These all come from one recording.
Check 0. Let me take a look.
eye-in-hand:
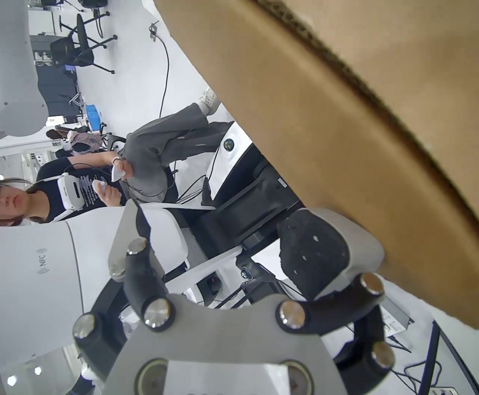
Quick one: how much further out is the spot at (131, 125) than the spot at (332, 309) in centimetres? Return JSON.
{"estimate_cm": 228.5}
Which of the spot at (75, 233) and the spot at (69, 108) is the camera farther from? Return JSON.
{"estimate": "spot at (69, 108)"}
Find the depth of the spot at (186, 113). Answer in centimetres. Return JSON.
{"estimate_cm": 80.3}
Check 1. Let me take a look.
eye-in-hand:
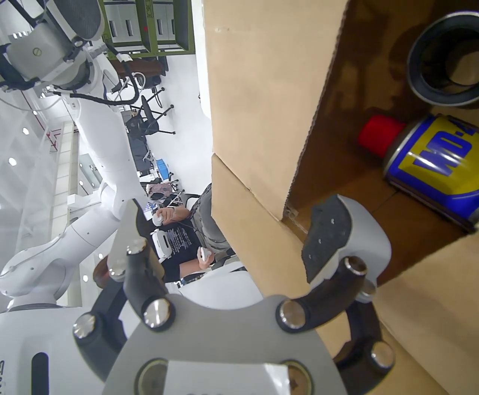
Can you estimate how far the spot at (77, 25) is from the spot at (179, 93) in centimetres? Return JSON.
{"estimate_cm": 267.8}
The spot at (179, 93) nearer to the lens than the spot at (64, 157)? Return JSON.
{"estimate": true}
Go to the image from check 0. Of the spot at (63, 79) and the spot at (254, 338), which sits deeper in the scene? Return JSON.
{"estimate": "spot at (63, 79)"}
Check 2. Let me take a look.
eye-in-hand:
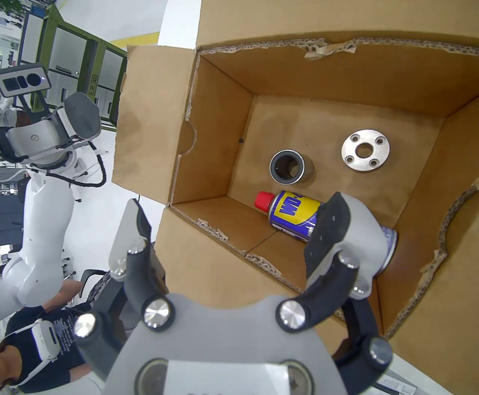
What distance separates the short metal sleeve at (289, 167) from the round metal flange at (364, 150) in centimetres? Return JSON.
{"estimate_cm": 10.8}
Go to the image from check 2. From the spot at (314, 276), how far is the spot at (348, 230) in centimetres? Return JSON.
{"estimate_cm": 2.5}
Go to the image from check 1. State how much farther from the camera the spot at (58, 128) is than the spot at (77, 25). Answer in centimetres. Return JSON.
{"estimate_cm": 468.9}
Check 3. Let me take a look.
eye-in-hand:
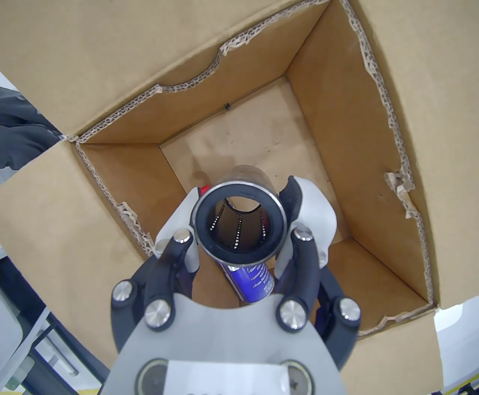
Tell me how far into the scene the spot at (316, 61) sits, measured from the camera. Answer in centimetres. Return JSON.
{"estimate_cm": 17.1}
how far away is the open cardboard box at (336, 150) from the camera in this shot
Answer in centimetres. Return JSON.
{"estimate_cm": 22.3}
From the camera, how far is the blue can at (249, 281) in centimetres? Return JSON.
{"estimate_cm": 26.5}
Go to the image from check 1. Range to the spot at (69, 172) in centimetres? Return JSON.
{"estimate_cm": 494.6}
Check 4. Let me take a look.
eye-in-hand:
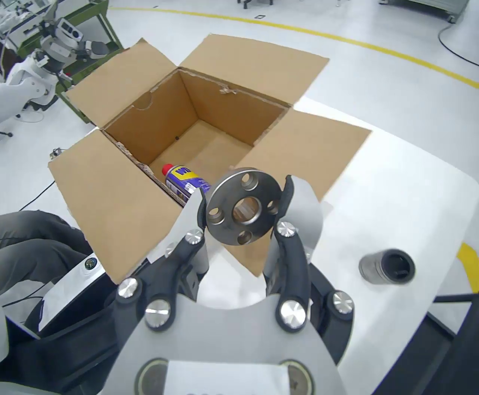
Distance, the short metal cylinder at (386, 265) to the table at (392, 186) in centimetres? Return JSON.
{"estimate_cm": 19.6}
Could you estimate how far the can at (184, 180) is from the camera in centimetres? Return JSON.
{"estimate_cm": 37.3}
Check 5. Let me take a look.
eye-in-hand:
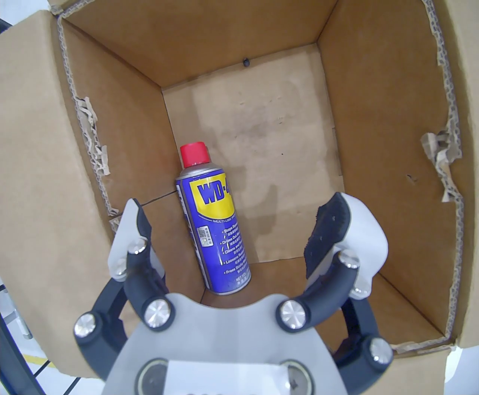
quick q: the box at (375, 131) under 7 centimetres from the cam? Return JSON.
{"estimate": false}
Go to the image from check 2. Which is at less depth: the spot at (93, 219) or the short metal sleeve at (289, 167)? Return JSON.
{"estimate": "short metal sleeve at (289, 167)"}
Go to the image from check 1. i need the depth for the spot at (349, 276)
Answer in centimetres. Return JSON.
{"estimate_cm": 6.5}
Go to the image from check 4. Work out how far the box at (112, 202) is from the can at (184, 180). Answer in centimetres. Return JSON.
{"estimate_cm": 14.4}
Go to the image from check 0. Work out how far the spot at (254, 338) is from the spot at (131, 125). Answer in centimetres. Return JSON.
{"estimate_cm": 284.7}
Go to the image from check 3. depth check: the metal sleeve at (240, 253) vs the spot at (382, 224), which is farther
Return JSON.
{"estimate": "spot at (382, 224)"}
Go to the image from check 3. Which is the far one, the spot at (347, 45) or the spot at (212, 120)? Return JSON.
{"estimate": "spot at (212, 120)"}
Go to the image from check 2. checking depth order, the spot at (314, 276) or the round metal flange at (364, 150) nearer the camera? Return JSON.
{"estimate": "spot at (314, 276)"}
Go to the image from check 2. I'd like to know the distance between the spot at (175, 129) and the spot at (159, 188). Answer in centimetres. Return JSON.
{"estimate_cm": 9.8}
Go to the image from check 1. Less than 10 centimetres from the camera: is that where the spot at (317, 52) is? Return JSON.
{"estimate": true}
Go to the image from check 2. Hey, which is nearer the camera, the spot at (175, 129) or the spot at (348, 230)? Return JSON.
{"estimate": "spot at (348, 230)"}
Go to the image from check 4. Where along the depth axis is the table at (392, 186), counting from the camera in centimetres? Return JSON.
{"estimate_cm": 35.7}
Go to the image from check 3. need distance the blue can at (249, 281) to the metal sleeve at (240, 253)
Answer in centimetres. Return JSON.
{"estimate_cm": 19.6}
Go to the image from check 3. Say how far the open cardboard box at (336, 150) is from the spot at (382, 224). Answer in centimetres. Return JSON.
{"estimate_cm": 10.4}
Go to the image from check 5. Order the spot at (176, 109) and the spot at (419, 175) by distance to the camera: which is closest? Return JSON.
{"estimate": "spot at (419, 175)"}
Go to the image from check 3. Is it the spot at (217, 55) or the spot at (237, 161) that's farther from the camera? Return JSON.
{"estimate": "spot at (237, 161)"}
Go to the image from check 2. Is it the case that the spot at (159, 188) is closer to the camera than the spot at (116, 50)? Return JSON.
{"estimate": true}
